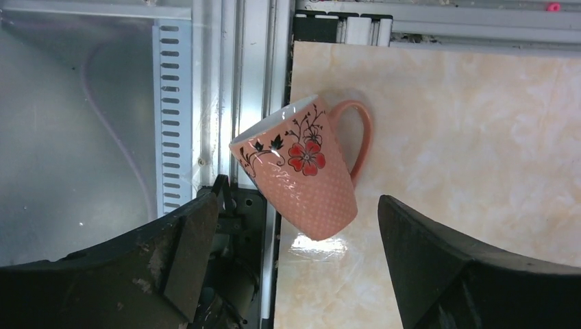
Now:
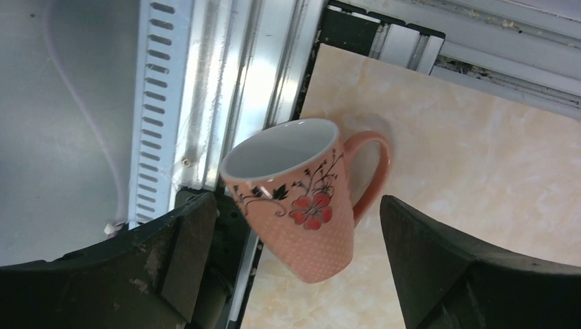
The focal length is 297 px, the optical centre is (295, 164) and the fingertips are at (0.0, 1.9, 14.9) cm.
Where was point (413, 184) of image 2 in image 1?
[398, 142]
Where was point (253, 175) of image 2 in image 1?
[252, 134]
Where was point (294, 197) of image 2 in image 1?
[289, 145]
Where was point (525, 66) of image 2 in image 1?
[466, 26]
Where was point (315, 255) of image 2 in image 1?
[319, 203]
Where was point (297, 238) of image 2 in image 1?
[300, 186]
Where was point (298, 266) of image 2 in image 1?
[307, 218]
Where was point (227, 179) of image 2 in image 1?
[233, 147]
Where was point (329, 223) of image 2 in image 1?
[324, 169]
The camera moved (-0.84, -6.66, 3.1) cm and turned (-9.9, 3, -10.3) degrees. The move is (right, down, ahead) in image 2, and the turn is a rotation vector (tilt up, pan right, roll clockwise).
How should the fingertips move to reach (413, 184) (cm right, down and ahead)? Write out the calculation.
Same point in image 1: (398, 142)
Lens distortion: small
Corrected for the turn = (398, 142) rotated by (9.9, -3, 10.3) degrees = (390, 108)
Shift in y = 108 - 184 = -76 px
Pixels from centre = 108 - 164 = -56 px
Depth = (focal length × move down - pixels from centre × move ahead) / shift = (297 × (-6.66) - (-56) × 3.1) / (-76) = (-1978.02 - (-173.6)) / (-76) = -1804.42 / (-76) = 23.7 cm
Right of the camera = (x - centre x) × depth / focal length = (413 - 295) × 23.7 / 297 = 9.4 cm
Down from the camera = (y - centre y) × depth / focal length = (184 - 164) × 23.7 / 297 = 1.6 cm
Offset = (right, down, depth) - fingertips = (9.4, 1.6, 23.7) - (0.0, 1.9, 14.9) = (9.4, -0.3, 8.8) cm
Between the fingers? no
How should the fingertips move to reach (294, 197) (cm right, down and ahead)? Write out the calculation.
Same point in image 1: (289, 145)
Lens distortion: small
Corrected for the turn = (289, 145) rotated by (9.9, -3, 10.3) degrees = (281, 90)
Shift in y = 90 - 197 = -107 px
Pixels from centre = 90 - 164 = -74 px
Depth = (focal length × move down - pixels from centre × move ahead) / shift = (297 × (-6.66) - (-74) × 3.1) / (-107) = (-1978.02 - (-229.4)) / (-107) = -1748.62 / (-107) = 16.3 cm
Right of the camera = (x - centre x) × depth / focal length = (294 - 295) × 16.3 / 297 = -0.1 cm
Down from the camera = (y - centre y) × depth / focal length = (197 - 164) × 16.3 / 297 = 1.8 cm
Offset = (right, down, depth) - fingertips = (-0.1, 1.8, 16.3) - (0.0, 1.9, 14.9) = (-0.1, -0.1, 1.4) cm
Between the fingers? maybe
